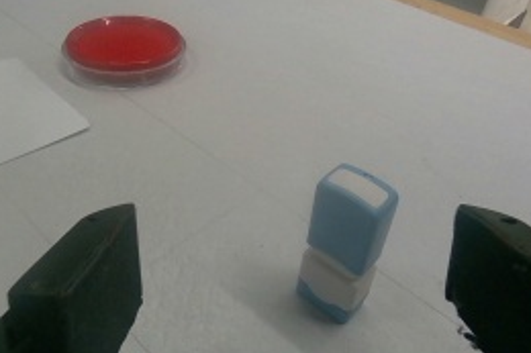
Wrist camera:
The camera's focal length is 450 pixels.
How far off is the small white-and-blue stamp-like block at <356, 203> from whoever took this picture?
Somewhere near 13.4 centimetres.
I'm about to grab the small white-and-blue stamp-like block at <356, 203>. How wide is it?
2.5 centimetres
